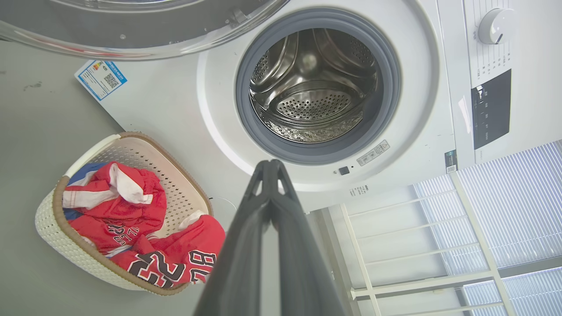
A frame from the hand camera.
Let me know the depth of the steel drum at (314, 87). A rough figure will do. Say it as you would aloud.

thirty-two inches

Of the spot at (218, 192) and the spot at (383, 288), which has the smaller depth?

the spot at (218, 192)

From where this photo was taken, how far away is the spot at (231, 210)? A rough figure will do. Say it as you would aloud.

twenty-six inches

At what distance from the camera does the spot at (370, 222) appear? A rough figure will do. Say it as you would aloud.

seventy-seven inches

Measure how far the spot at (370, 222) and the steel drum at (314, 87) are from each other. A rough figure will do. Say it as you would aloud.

sixty-four inches

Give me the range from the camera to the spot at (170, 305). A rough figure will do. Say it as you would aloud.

twenty inches

